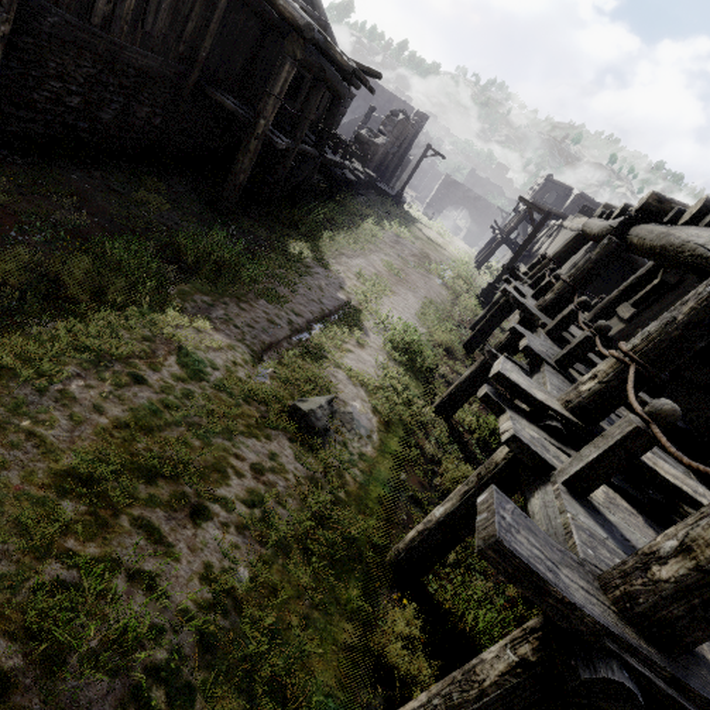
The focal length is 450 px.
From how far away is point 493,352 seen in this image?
5.82 meters

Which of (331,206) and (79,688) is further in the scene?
(331,206)

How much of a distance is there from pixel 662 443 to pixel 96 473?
178 inches

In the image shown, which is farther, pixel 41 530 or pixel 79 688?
pixel 41 530

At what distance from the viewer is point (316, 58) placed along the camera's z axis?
1123 centimetres

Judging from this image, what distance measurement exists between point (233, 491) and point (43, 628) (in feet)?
6.33

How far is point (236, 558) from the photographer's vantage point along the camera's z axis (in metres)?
4.23

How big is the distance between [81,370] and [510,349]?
22.5ft

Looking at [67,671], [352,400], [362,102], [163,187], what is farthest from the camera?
[362,102]

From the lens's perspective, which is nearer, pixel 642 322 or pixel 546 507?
pixel 546 507

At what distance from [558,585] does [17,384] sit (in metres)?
4.91

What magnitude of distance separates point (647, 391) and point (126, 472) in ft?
26.3

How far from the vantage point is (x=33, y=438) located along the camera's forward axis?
13.8 feet

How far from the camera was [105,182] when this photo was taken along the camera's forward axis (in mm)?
9334

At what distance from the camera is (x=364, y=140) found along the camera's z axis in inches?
902

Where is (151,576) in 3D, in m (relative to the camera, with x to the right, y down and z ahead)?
(-1.62, 1.77, 3.82)

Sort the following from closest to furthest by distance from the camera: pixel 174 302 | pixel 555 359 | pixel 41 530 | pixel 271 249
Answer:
pixel 41 530
pixel 555 359
pixel 174 302
pixel 271 249

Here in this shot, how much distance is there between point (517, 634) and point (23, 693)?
293 centimetres

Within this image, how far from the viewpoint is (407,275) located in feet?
54.2

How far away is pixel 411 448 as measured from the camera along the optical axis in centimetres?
795

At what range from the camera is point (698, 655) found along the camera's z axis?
2.23m

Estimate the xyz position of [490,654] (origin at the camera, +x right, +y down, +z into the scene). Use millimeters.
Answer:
(780, 1695, 2655)

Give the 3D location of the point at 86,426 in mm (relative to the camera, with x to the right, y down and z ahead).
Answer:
(-2608, 688, 4583)
